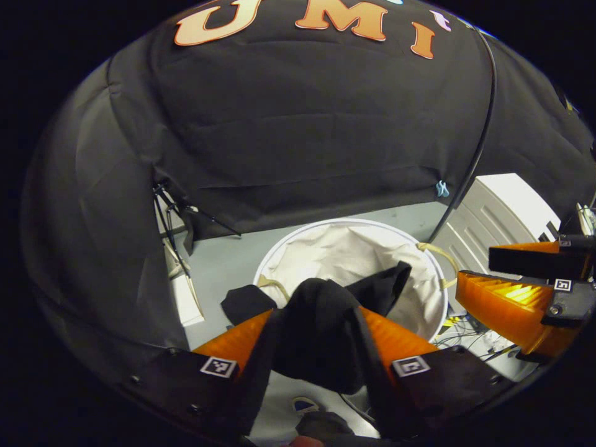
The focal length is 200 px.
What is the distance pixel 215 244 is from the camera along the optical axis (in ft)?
3.339

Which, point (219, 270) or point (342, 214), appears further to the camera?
point (342, 214)

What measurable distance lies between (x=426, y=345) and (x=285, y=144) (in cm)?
80.8

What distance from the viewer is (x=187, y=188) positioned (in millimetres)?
772

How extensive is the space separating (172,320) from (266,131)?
946mm

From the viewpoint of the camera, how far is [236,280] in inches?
33.99

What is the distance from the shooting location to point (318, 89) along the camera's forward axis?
0.558 metres

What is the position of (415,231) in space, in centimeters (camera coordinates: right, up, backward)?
(69.6, -5.1, -103.1)

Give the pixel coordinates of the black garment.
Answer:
[319, 329]

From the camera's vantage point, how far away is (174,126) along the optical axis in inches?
22.34

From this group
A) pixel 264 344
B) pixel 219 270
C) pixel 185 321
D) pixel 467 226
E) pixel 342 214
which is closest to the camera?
pixel 264 344

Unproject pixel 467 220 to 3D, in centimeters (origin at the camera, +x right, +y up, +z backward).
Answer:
(62.1, 1.8, -53.8)

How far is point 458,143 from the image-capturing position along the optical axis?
0.701 m

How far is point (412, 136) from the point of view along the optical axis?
0.712 meters

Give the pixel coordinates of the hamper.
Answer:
(353, 245)

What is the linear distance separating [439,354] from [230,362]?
3.85 inches

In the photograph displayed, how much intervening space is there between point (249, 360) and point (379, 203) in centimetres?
114.8

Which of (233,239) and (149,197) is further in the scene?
(233,239)

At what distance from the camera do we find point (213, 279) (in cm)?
86.1
